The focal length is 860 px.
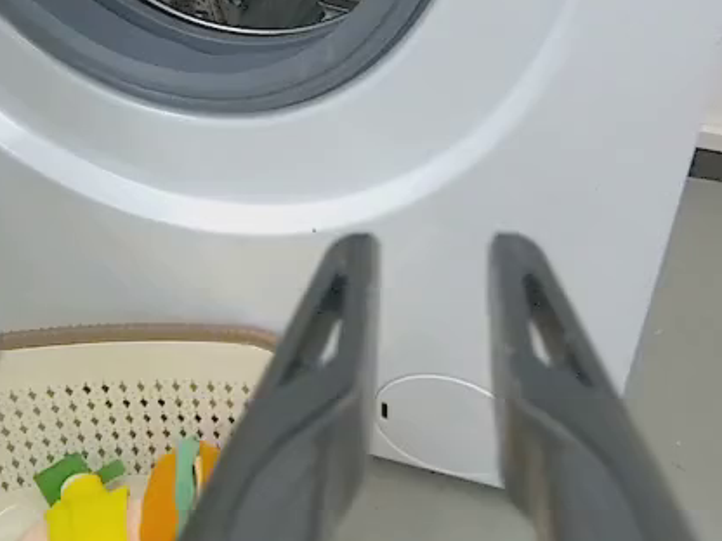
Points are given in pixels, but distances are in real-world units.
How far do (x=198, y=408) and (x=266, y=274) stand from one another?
12.9 cm

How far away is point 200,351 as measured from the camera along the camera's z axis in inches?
24.12

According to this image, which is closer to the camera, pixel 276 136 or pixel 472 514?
pixel 276 136

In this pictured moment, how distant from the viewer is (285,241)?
548mm

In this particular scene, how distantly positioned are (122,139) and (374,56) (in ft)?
0.636

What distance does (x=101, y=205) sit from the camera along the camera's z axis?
0.581m

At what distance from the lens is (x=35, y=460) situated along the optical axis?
0.657 metres

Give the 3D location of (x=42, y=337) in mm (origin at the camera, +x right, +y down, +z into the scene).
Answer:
(-220, 45, 607)

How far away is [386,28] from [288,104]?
85 millimetres

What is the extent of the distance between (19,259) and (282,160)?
0.245m

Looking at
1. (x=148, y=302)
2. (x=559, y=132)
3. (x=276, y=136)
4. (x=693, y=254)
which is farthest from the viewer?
(x=693, y=254)

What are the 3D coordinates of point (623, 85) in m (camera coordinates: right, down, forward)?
(0.129, -0.091, 0.405)

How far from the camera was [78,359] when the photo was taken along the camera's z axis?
0.618 metres

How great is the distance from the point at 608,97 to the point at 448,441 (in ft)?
1.017

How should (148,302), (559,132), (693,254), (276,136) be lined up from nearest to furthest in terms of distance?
(559,132), (276,136), (148,302), (693,254)

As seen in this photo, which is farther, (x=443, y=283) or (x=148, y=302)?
(x=148, y=302)

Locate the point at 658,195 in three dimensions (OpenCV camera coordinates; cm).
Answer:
(15.7, -4.0, 44.0)

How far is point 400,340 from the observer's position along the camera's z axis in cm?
57.3

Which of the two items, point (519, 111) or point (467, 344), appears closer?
point (519, 111)

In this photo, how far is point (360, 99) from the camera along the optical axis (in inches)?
19.03

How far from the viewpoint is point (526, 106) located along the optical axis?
1.420ft

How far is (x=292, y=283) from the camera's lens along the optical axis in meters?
0.570

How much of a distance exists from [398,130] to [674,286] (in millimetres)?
495
